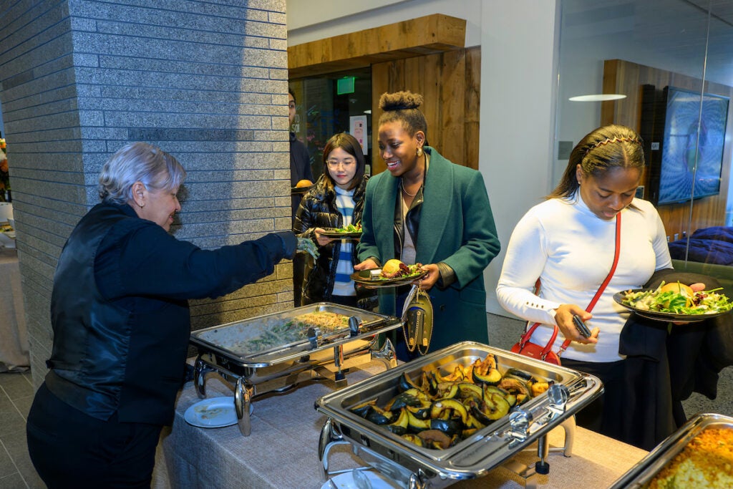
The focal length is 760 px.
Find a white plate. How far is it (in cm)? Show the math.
Pixel: (212, 413)
Endpoints: (183, 417), (252, 407)
Span in the image = √((252 - 183)² + (417 - 407)²) = 70 px
Real span ≈ 19.1 cm
Distance from the camera = focal length × real span / span in the image = 760 × 19.1 / 70 = 207.4 cm
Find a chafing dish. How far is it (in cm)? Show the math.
Pixel: (287, 352)
Endpoints: (193, 369), (400, 326)
Span in the image = √((400 - 193)² + (369 - 326)²) = 211 px
Real span ≈ 59.0 cm
Distance from the camera = focal length × real span / span in the image = 760 × 59.0 / 211 = 212.5 cm
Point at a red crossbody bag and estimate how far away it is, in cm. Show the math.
Pixel: (547, 348)
Endpoints: (532, 357), (620, 215)
Span in the image = √((620 - 532)² + (357 - 215)²) = 167 px
Real span ≈ 49.3 cm
Distance from the camera = focal length × real span / span in the image = 760 × 49.3 / 167 = 224.4 cm
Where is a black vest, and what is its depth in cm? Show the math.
Pixel: (114, 333)
Endpoints: (83, 219), (138, 422)
Span in the image = √((138 - 83)² + (422 - 219)²) = 210 px
Real span ≈ 52.1 cm
Distance from the camera = focal length × real span / span in the image = 760 × 52.1 / 210 = 188.6 cm
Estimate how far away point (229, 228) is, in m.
2.69
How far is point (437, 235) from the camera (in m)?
2.59
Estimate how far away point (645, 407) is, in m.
2.21
